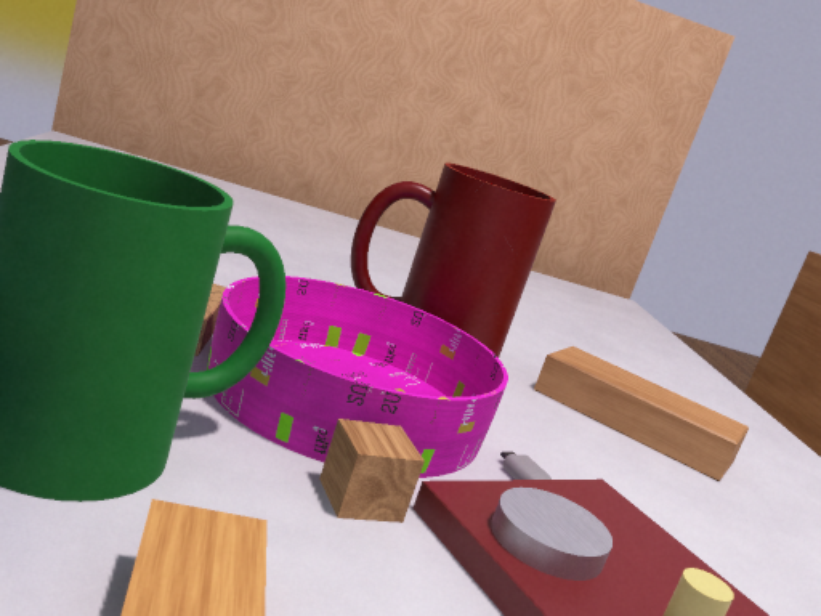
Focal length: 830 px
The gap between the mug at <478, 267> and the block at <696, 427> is 2.9 cm.
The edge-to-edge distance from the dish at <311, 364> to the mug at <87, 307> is 0.7 cm.
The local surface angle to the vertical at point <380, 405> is 1°.
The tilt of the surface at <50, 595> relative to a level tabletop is 0°.
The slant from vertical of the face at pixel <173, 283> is 0°.
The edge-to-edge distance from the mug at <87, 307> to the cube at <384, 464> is 3.8 cm.
